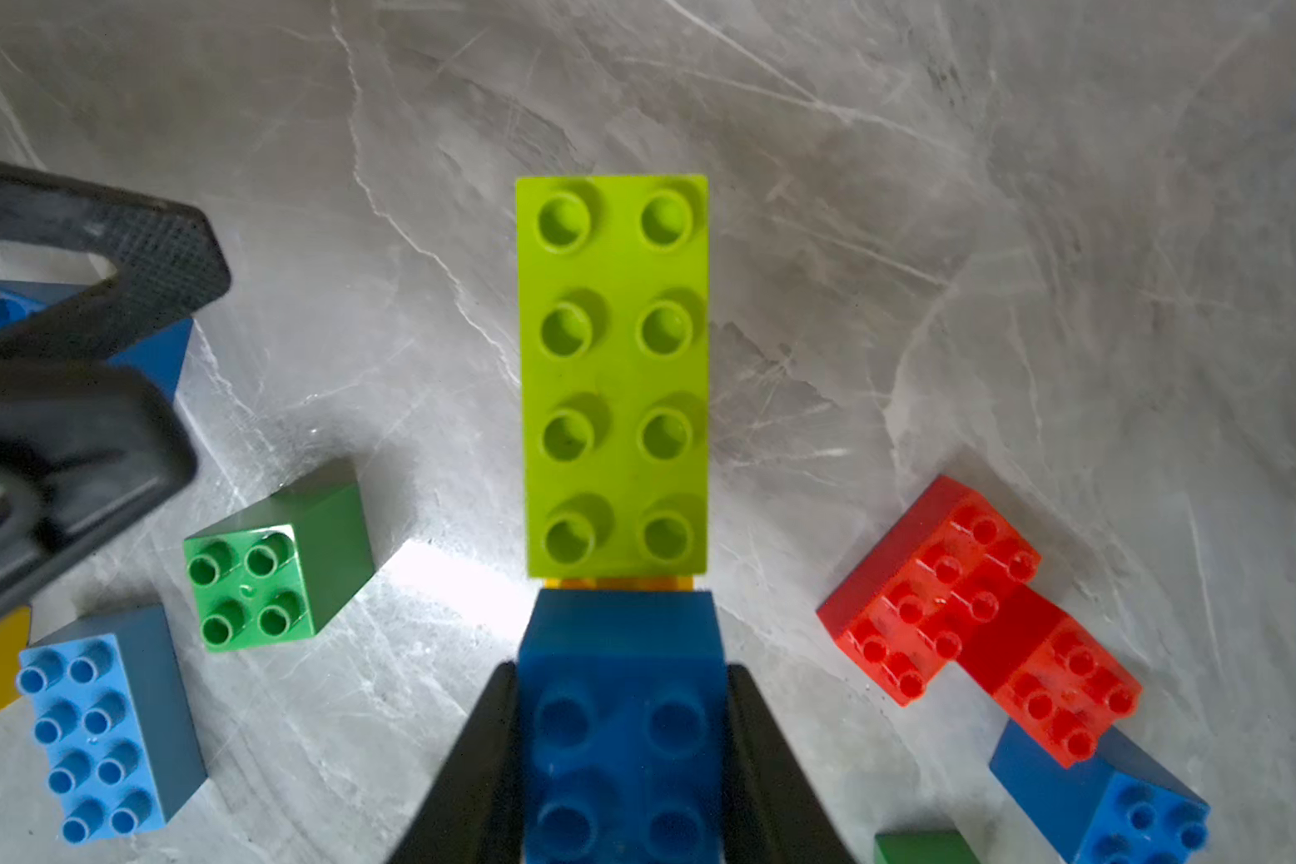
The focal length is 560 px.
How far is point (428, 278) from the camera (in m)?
0.187
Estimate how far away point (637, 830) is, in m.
0.084
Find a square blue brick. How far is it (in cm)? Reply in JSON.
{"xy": [1116, 813], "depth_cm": 16.4}
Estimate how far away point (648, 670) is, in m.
0.083
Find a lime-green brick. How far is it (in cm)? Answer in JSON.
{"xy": [611, 235], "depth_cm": 9.1}
